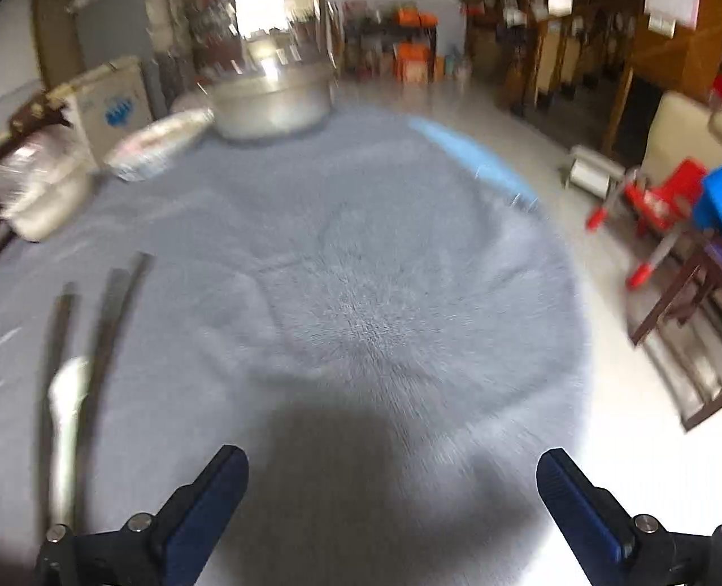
Need the closer of point 434,52 and point 527,416 to the camera. Reply in plain English.
Answer:
Point 527,416 is nearer.
Distance of point 391,467 from camera < 100 millimetres? Write 1 for yes and 0 for no.
Answer:
0
Work out how far point 657,490 is from the camera's viewpoint. Reply in plain English.
Answer:
Somewhere near 551 millimetres.
